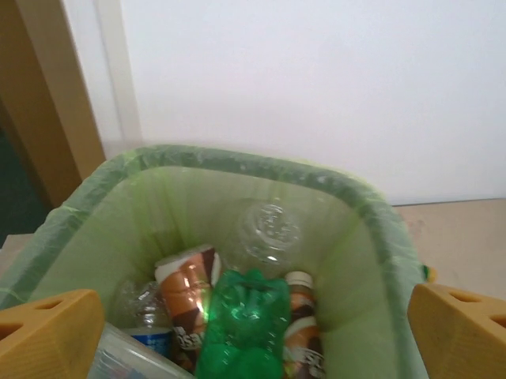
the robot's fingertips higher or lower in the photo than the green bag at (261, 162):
lower
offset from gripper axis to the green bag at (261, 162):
1 centimetre right / 3 centimetres down
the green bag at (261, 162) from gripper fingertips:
20 centimetres
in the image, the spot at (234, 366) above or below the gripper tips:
below
